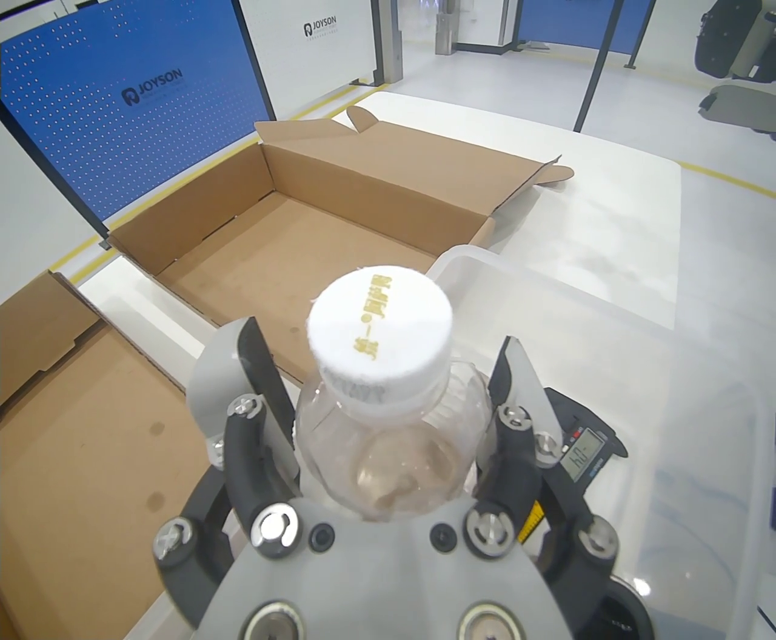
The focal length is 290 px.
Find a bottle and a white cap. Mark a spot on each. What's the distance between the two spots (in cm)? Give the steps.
Bottle: at (391, 419), depth ≈ 8.2 cm
White cap: at (381, 325), depth ≈ 7.4 cm
Gap in the image plane ≈ 2.6 cm
Depth gap = 8.2 − 7.4 = 0.8 cm
Straight-line distance = √(gap in the image plane² + depth gap²) = √(2.6² + 0.8²) = 2.7 cm
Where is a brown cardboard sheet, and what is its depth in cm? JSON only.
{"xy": [103, 454], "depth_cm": 22.3}
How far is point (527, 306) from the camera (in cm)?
19.2
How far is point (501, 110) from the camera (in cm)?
230.8
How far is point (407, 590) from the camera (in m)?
0.051
